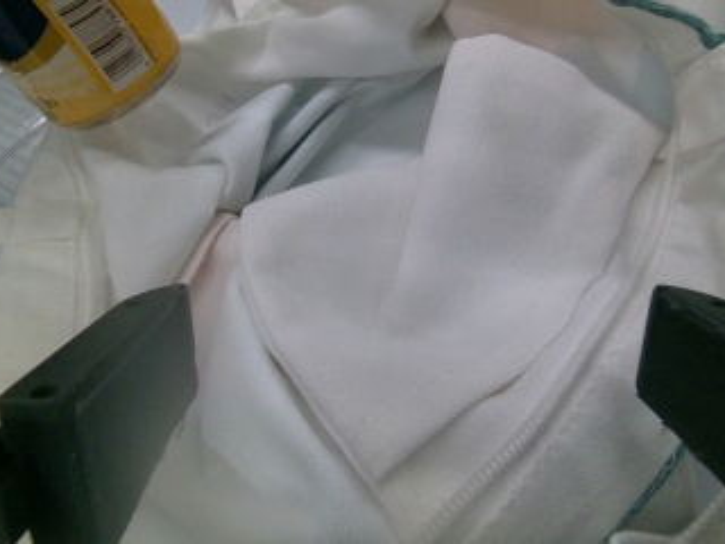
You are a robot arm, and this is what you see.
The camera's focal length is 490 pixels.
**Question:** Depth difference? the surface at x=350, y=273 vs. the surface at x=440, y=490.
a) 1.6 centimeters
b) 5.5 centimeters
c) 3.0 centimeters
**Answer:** b) 5.5 centimeters

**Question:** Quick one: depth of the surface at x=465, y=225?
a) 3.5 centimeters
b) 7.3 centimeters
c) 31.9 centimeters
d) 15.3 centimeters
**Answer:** d) 15.3 centimeters

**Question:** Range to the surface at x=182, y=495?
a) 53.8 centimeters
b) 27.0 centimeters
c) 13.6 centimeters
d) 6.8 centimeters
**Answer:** c) 13.6 centimeters

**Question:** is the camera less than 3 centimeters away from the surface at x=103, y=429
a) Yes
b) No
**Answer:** b) No

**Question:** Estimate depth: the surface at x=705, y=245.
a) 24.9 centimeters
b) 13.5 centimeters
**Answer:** b) 13.5 centimeters

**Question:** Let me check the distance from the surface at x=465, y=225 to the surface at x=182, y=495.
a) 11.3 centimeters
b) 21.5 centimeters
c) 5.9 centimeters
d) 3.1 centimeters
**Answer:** a) 11.3 centimeters

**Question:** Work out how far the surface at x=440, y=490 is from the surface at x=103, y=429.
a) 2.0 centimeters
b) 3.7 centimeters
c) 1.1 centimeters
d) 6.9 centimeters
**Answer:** d) 6.9 centimeters

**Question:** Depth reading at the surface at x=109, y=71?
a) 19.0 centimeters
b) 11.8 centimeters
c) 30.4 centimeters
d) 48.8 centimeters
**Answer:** a) 19.0 centimeters

